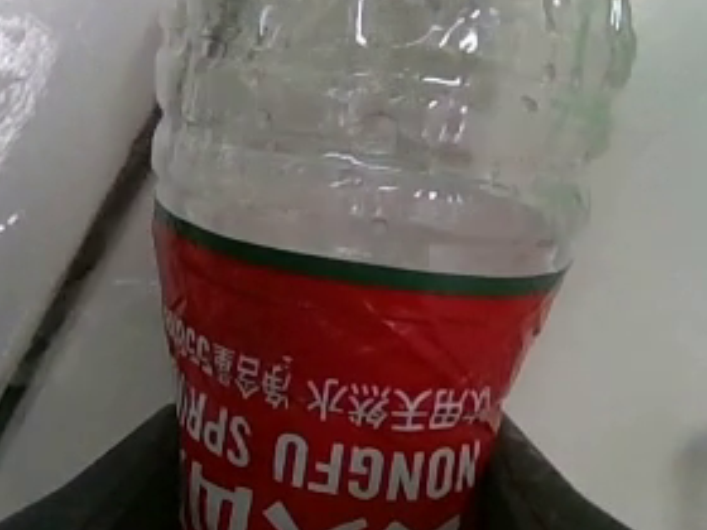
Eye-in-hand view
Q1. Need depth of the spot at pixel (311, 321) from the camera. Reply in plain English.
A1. Roughly 10.4 centimetres.

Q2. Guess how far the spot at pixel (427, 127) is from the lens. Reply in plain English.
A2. Somewhere near 10.3 centimetres.

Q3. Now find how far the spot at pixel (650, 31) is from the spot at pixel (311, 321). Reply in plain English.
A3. Best guess: 10.2 centimetres.

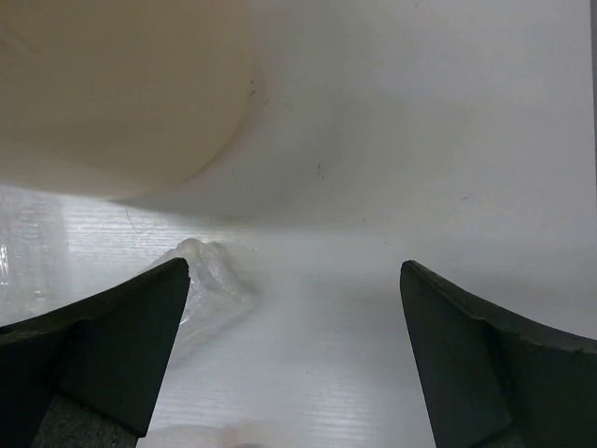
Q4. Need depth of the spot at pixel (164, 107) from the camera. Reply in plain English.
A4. Roughly 17.4 centimetres.

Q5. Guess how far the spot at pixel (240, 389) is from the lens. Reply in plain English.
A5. Somewhere near 28.7 centimetres.

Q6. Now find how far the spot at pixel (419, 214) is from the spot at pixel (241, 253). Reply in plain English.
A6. Best guess: 14.7 centimetres.

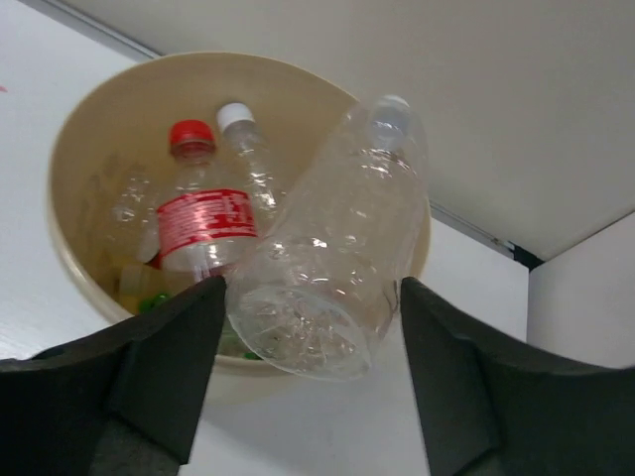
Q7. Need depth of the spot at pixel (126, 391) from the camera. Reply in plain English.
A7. Roughly 7.8 centimetres.

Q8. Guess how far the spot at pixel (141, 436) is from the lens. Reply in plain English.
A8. Somewhere near 8.5 centimetres.

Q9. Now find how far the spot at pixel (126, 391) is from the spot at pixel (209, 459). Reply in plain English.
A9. Best guess: 34.2 centimetres.

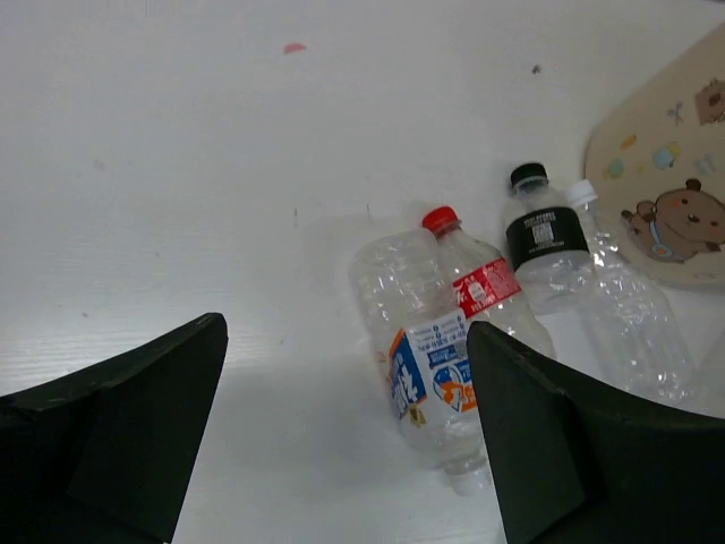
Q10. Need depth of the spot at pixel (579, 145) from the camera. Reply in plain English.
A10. Roughly 46.5 centimetres.

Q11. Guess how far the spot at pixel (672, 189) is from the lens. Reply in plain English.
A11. Somewhere near 36.4 centimetres.

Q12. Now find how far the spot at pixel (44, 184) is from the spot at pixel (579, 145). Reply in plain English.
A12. Best guess: 48.7 centimetres.

